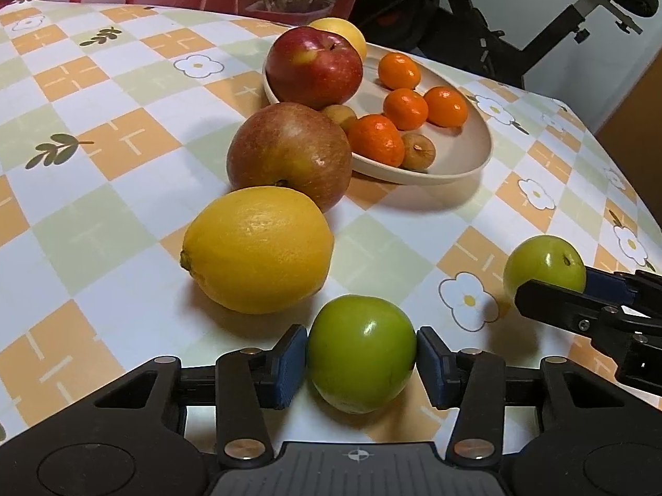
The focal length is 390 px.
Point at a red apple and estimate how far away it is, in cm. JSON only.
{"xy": [313, 67], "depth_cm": 23.3}
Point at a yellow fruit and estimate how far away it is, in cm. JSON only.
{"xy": [258, 251], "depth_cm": 14.2}
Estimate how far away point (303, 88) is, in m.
0.244
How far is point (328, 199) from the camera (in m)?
0.191
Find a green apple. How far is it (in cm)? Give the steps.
Location: (362, 340)
Endpoints: (307, 348), (414, 361)
Apparent size = √((414 − 307)² + (361 − 348)²) = 108 px
Real size ≈ 4.0 cm
Distance from the camera = focal length × real size ÷ apparent size = 390 × 4.0 ÷ 108 = 14.4 cm
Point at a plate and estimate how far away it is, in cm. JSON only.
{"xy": [464, 150], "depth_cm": 31.2}
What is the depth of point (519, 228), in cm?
28.5
